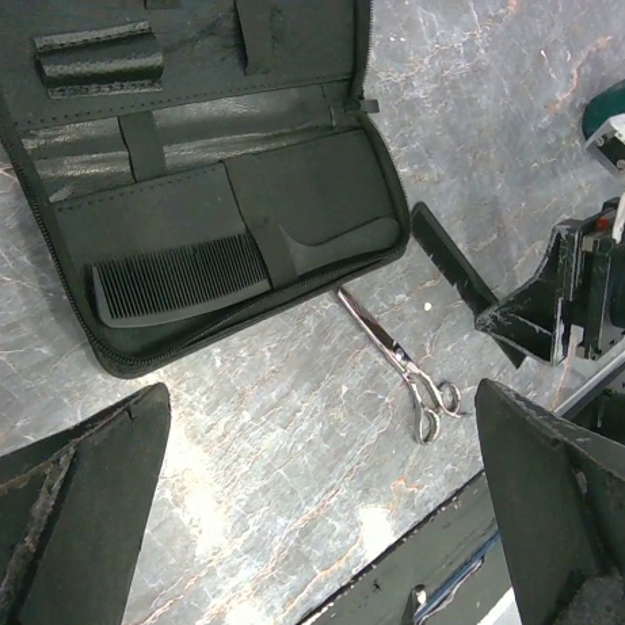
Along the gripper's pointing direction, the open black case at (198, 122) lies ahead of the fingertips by 17.9 cm.
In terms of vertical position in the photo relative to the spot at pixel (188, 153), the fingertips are further down.
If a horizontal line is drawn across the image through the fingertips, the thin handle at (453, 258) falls above it.
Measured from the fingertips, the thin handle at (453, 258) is 29.4 cm away.
